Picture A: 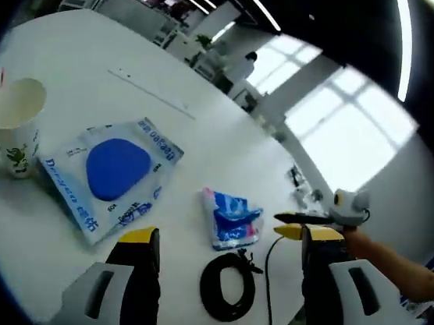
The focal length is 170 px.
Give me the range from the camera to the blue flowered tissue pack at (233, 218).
~26.7 cm

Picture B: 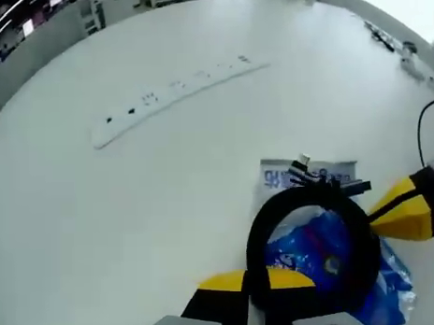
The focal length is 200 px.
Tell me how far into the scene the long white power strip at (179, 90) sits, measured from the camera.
~26.4 cm

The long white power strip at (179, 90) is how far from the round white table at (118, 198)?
~16.3 cm

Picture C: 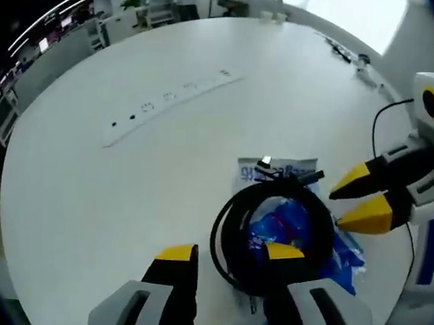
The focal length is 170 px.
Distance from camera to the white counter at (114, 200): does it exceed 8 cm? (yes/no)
yes

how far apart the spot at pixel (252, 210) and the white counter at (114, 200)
~16.1 cm

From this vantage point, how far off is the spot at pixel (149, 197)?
~17.7 cm

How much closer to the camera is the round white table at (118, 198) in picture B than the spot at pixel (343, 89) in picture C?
17.5 cm

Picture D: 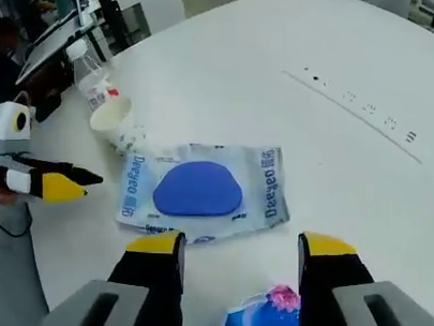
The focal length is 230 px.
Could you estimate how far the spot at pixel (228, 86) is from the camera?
~39.0 cm

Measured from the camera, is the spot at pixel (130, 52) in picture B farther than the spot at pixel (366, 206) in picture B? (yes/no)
yes

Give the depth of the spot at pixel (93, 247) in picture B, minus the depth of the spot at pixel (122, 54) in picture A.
-21.9 cm

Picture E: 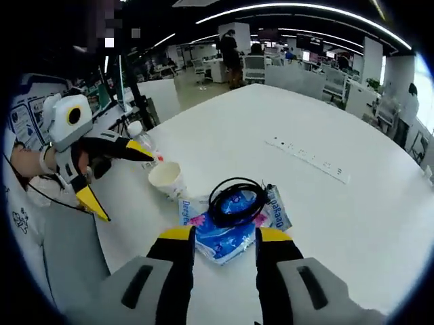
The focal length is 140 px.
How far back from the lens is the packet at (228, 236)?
~22.4 cm

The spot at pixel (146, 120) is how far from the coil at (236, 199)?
~62.2 cm

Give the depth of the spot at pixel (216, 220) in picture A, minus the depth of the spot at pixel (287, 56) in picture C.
-16.0 cm

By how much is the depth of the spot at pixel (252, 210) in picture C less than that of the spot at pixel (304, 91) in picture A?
224.1 cm

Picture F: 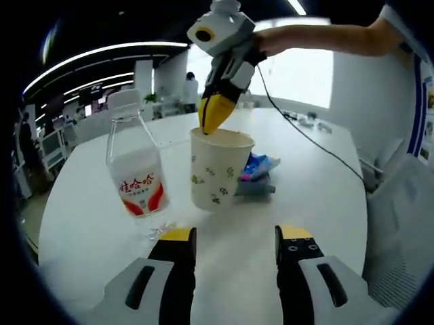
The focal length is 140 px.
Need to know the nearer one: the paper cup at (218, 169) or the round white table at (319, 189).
the paper cup

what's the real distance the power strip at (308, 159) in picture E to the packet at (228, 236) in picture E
~30.6 cm

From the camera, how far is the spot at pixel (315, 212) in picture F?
~21.3 cm

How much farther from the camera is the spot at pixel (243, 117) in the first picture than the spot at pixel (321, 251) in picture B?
90.2 cm

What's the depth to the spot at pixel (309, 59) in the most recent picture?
~164.0 cm

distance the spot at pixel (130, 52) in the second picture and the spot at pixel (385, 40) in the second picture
~106.9 cm

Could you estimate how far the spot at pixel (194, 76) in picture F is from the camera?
~265.4 cm

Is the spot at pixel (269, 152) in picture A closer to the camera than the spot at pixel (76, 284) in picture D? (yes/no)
no

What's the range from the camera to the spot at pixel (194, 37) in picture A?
~285.9 cm

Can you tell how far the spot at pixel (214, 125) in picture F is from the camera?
~16.3 cm

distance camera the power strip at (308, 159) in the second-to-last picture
~36.0 cm

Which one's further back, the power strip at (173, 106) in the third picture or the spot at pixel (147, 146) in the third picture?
the power strip at (173, 106) in the third picture

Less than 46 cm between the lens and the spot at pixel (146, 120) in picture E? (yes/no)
no

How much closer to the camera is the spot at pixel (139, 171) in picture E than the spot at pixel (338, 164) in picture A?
141.8 cm

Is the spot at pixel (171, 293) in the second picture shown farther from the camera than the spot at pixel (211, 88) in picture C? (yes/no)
no

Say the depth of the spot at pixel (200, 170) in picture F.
~14.9 cm

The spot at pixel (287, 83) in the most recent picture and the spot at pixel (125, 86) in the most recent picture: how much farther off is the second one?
~171.6 cm

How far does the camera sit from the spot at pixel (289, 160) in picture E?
~36.8 cm

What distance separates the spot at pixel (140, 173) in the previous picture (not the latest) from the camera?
~39.6 cm

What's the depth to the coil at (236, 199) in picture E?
~28.6 cm

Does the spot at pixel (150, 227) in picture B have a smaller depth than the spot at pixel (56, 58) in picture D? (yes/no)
yes

